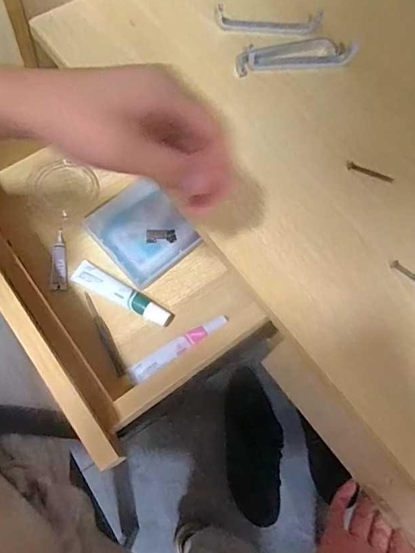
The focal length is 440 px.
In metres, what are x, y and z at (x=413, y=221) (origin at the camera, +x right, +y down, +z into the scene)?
(0.167, -0.044, 0.390)

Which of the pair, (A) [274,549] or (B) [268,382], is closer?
(A) [274,549]

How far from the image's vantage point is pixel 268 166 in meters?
0.401

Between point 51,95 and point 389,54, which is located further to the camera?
point 389,54

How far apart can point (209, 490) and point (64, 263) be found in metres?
0.676

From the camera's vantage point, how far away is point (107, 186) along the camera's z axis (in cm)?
53.3

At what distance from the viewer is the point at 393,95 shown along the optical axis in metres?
0.440

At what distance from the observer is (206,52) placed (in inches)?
17.38

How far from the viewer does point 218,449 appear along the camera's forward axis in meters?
0.947

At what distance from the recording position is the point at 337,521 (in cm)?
44.1

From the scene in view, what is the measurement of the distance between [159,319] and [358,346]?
20.1 cm

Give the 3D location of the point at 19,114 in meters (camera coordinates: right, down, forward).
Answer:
(-0.106, -0.091, 0.240)

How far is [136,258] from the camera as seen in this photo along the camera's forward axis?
494 mm

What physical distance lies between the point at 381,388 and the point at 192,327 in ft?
0.659

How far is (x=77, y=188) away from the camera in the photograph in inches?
20.76

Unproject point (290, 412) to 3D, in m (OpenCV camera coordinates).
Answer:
(0.188, 0.318, 1.040)

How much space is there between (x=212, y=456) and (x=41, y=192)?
2.252ft

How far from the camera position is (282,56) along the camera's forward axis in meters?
0.447

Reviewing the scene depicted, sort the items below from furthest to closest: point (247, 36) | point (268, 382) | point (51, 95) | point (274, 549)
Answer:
point (268, 382) → point (274, 549) → point (247, 36) → point (51, 95)

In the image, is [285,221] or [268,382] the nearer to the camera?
[285,221]

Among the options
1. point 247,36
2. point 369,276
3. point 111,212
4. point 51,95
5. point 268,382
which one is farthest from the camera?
point 268,382

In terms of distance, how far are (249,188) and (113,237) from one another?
0.185m

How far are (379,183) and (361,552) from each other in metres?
0.336
